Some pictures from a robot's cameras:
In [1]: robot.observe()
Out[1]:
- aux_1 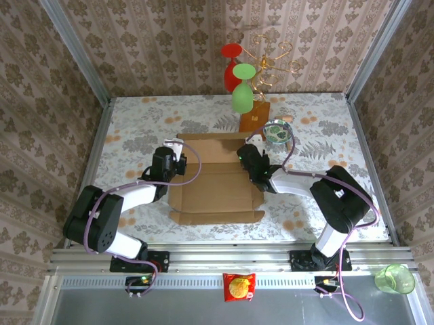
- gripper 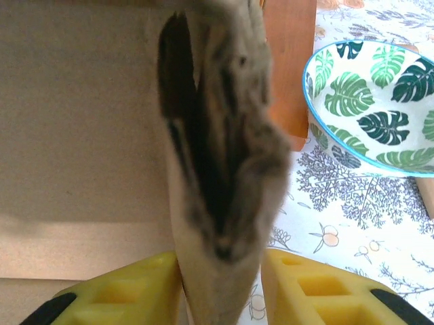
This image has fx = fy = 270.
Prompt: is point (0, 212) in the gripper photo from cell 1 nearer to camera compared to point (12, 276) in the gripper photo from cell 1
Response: Yes

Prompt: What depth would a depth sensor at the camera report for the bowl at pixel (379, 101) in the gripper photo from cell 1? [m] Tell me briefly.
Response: About 0.227 m.

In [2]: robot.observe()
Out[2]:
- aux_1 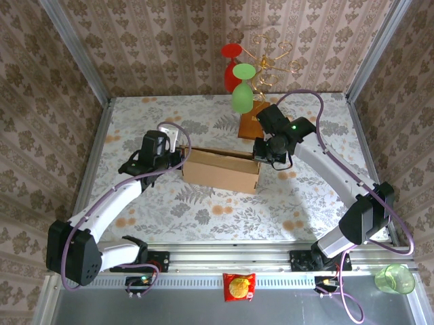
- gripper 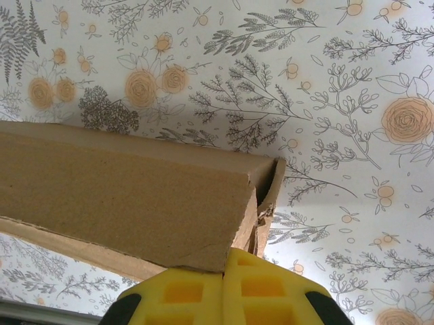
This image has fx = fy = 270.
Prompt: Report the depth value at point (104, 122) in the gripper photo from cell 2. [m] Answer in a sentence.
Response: It's 0.314 m away.

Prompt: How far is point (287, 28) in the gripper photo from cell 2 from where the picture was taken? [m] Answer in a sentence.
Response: That's 0.236 m.

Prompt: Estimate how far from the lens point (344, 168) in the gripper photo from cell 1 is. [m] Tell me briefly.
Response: 0.212 m from the camera.

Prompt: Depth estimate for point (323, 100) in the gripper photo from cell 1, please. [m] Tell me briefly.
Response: Roughly 0.222 m from the viewpoint.

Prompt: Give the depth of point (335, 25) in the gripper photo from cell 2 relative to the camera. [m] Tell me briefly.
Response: Roughly 0.225 m.

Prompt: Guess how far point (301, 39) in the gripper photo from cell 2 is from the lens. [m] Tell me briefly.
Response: Somewhere near 0.235 m.

